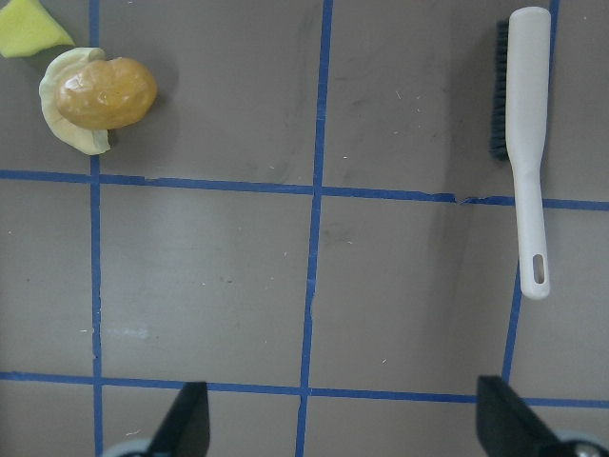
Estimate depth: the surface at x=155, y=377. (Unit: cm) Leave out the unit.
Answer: 52.0
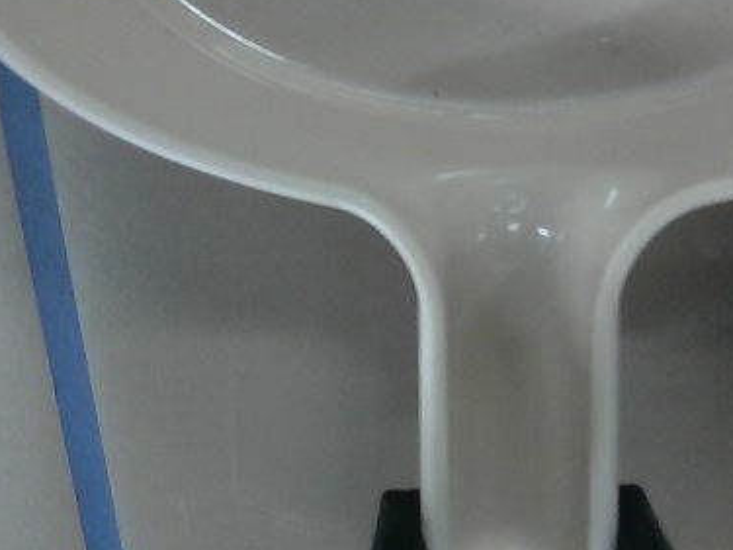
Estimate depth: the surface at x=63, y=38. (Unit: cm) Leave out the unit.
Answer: 16.3
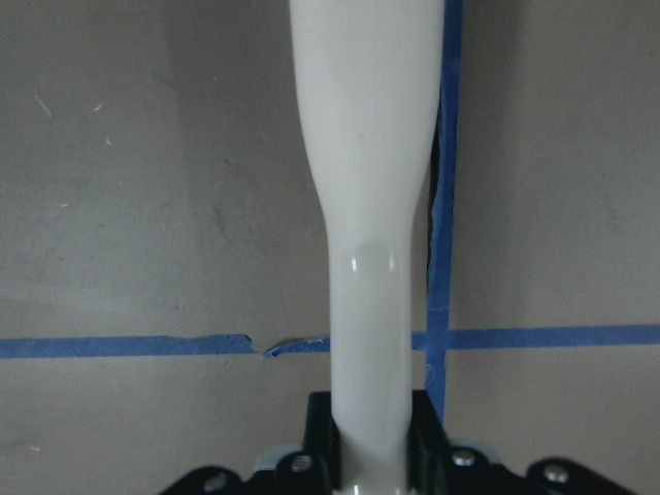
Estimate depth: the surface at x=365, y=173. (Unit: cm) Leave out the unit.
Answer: 11.5
